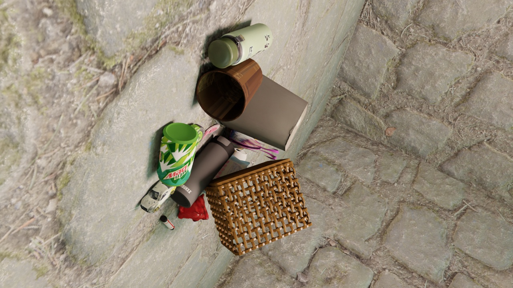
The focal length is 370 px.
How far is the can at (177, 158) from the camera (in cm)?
88.8
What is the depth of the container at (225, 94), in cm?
95.5
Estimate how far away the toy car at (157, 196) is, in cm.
94.9
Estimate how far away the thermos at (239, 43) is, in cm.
92.4
